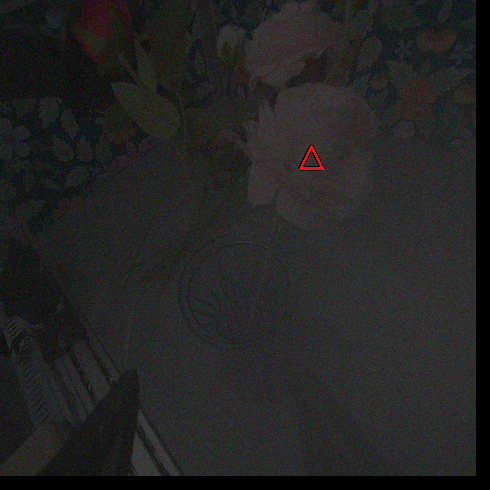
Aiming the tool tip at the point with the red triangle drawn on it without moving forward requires 46 millimetres to the right and 60 millimetres up.
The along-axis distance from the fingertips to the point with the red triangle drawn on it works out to 63 millimetres.
